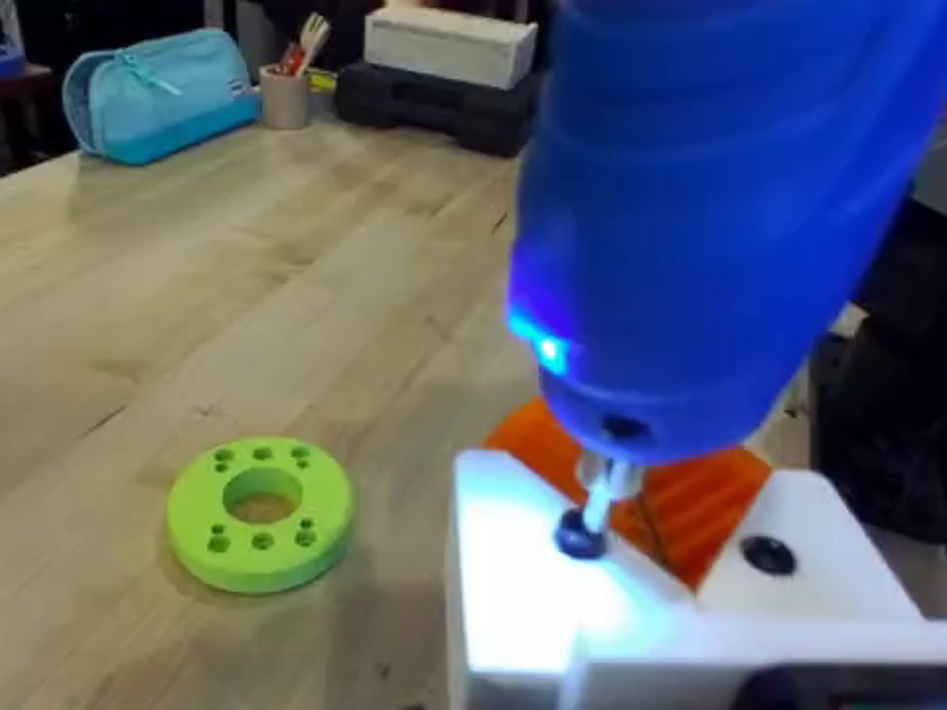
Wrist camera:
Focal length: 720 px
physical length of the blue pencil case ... 7.8 in
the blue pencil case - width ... 4.3 in
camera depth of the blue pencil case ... 27.8 in
